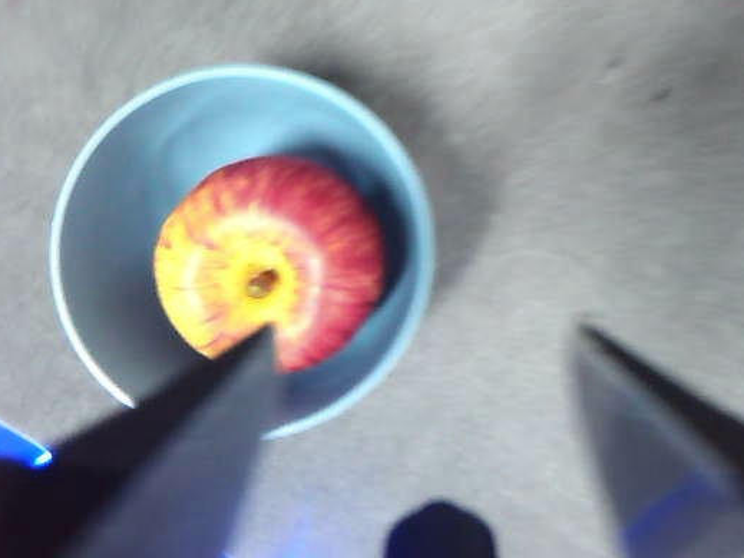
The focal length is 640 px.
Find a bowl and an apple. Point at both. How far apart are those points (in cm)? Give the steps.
Bowl: at (112, 177), depth: about 22.3 cm
Apple: at (270, 261), depth: about 20.4 cm
Offset across the image: about 6.5 cm
Depth offset = 22.3 - 20.4 = 1.9 cm
Distance = sqrt(offset across the image^2 + depth offset^2) = sqrt(6.5^2 + 1.9^2) = 6.8 cm
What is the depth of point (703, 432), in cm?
8.8
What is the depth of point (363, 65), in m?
0.268
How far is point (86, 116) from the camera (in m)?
0.263
